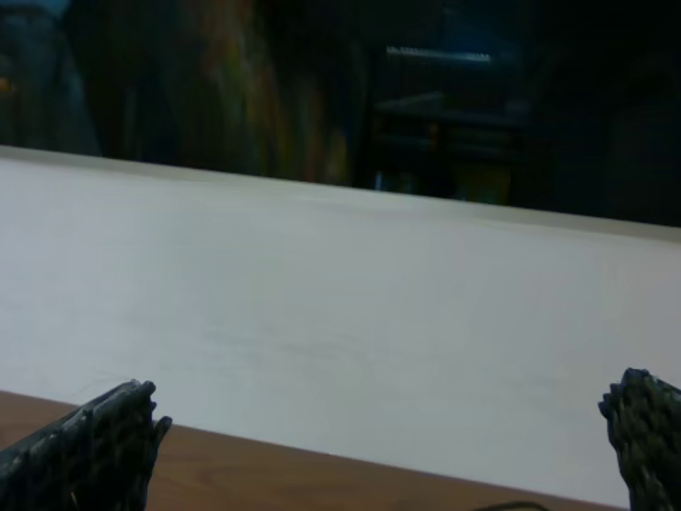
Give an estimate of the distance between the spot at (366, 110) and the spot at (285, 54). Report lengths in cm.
14.4 centimeters

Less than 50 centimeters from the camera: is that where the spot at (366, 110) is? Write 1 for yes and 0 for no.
0

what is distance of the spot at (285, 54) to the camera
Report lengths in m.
0.672 meters

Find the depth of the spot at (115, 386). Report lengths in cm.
72.2 centimeters

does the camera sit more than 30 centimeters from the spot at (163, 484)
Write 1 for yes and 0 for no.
1

